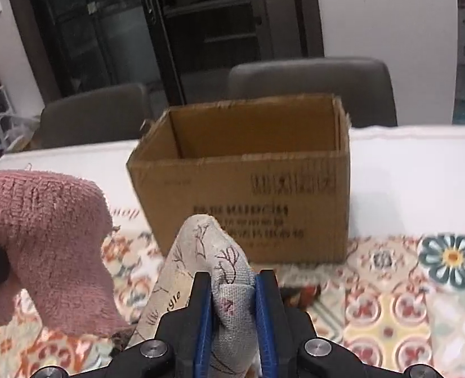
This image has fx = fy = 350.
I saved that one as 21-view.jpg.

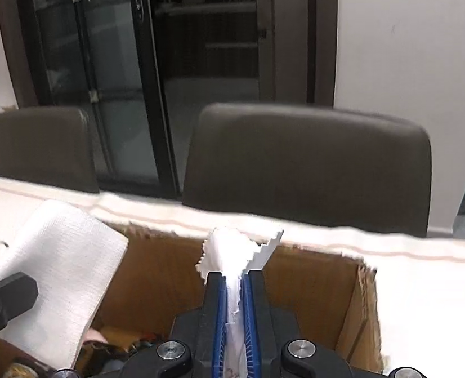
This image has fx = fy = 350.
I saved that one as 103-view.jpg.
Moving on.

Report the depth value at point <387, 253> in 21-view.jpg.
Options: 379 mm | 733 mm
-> 379 mm
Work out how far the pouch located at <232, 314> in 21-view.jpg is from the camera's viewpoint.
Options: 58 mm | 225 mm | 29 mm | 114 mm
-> 114 mm
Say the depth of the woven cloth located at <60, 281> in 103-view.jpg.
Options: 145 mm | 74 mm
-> 145 mm
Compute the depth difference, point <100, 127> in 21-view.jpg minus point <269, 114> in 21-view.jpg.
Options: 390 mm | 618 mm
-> 390 mm
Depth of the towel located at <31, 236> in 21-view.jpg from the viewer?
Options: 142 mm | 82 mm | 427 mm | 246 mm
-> 142 mm
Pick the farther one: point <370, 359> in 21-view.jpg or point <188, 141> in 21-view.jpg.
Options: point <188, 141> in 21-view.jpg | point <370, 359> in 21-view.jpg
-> point <188, 141> in 21-view.jpg
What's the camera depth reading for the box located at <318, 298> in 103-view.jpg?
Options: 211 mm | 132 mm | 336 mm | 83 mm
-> 211 mm
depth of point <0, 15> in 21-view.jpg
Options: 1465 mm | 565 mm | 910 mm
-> 1465 mm
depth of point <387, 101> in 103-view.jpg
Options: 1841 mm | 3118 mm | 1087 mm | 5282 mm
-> 1087 mm
